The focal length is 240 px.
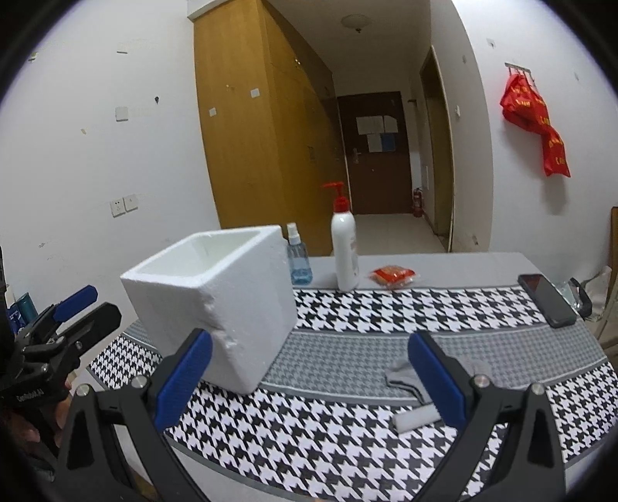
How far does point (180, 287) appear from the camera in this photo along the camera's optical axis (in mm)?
193

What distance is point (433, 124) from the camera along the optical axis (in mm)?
2056

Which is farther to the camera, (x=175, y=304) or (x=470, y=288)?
(x=470, y=288)

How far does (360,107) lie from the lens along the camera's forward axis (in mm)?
3103

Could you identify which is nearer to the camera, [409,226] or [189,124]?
[189,124]

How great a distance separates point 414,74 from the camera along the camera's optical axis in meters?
2.17

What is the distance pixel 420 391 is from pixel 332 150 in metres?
2.99

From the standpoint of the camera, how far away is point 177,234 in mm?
1313

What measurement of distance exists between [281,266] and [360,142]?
3.70m

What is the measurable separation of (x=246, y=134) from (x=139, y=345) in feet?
4.65

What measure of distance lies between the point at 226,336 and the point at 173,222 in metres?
1.35

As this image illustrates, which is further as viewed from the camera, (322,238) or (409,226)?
(409,226)

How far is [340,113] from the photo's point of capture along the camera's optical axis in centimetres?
323.9

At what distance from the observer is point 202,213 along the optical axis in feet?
5.00

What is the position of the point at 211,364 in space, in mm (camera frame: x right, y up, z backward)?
(-114, -118, -241)

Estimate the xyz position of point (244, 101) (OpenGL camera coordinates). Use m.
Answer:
(-0.426, 1.058, -1.250)

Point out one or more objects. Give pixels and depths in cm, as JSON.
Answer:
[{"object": "pump bottle", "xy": [345, 247], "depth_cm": 40.6}, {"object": "white roll", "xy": [415, 421], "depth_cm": 17.9}, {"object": "houndstooth cloth", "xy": [386, 312], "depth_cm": 36.5}]

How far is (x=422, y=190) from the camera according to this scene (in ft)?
10.63
